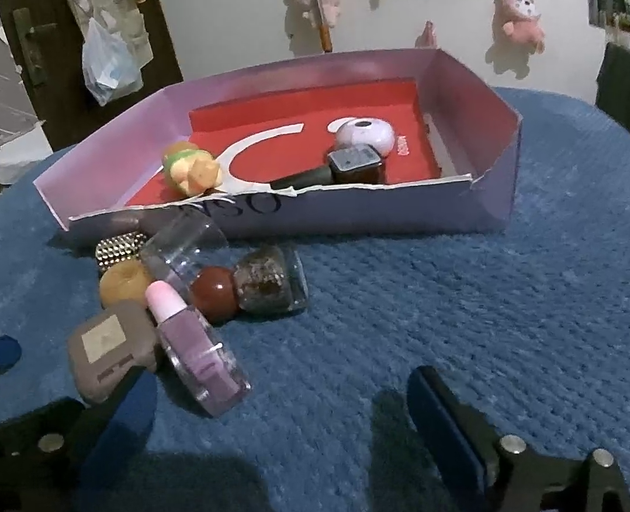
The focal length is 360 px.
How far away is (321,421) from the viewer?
0.406ft

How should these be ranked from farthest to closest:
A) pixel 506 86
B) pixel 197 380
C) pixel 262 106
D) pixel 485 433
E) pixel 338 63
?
pixel 506 86 > pixel 262 106 > pixel 338 63 > pixel 197 380 > pixel 485 433

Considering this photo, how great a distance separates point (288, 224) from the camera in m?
0.198

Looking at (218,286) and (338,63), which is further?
(338,63)

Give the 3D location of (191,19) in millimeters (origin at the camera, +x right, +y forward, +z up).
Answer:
(-493, 1223, 1022)

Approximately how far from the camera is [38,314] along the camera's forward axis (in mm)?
193

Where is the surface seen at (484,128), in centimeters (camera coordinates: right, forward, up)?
(11.2, 20.5, 8.3)

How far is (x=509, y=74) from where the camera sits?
3.735 feet

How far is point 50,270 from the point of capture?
233 millimetres

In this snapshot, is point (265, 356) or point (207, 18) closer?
point (265, 356)

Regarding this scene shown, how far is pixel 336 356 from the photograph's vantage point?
0.145 m

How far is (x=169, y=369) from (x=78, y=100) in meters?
1.114

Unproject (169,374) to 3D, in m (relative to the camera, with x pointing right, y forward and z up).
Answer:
(-0.066, 0.148, -0.054)

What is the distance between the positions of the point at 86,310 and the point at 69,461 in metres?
0.163

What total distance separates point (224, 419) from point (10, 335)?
0.186 metres

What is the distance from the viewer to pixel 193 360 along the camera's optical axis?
0.387 ft

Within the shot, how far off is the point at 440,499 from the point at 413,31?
4.702 ft

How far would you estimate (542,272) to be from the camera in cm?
16.1

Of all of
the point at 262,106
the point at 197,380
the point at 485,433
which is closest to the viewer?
the point at 485,433

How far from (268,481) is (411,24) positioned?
143.9 centimetres

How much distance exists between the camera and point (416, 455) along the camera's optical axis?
0.108m

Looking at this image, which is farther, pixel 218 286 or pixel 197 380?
pixel 218 286

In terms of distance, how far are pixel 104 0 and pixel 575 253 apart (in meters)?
1.400
